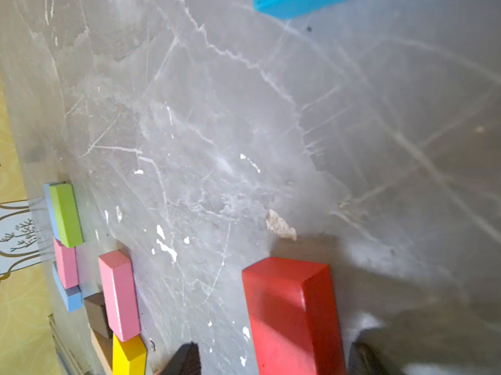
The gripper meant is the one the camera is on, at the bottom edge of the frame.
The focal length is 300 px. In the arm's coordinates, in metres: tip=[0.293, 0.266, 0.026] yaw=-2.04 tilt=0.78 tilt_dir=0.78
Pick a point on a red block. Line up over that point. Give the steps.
Red block: pixel (289, 305)
Spot straight below the gripper: (281, 351)
Offset right in the image ≈ 0.003 m
Offset up in the image ≈ 0.017 m
Image right, in the arm's axes = (cos(yaw), sin(yaw)) = (cos(-2.04), sin(-2.04)) = (-0.452, -0.892)
Image up, in the arm's axes = (-sin(yaw), cos(yaw)) = (0.892, -0.452)
Move = offset right * image right + offset up * image up = 0.003 * (-0.452, -0.892) + 0.017 * (0.892, -0.452) = (0.014, -0.010) m
Goal = tip + move = (0.293, 0.266) + (0.014, -0.010) = (0.307, 0.256) m
Distance to move = sqrt(0.014^2 + (-0.010)^2) = 0.017 m
Lined up before moving (within 0.02 m)? 0.017 < 0.02, so yes
